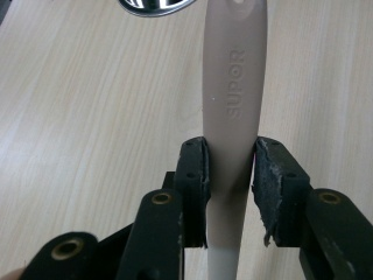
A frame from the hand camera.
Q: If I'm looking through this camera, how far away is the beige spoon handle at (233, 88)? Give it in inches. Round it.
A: 3
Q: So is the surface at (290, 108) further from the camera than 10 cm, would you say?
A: Yes
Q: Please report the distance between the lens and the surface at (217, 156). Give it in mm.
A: 95
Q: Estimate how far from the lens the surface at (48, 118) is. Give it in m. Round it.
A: 0.32
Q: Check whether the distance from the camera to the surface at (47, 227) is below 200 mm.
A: No
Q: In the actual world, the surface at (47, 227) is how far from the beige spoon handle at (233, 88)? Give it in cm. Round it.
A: 27
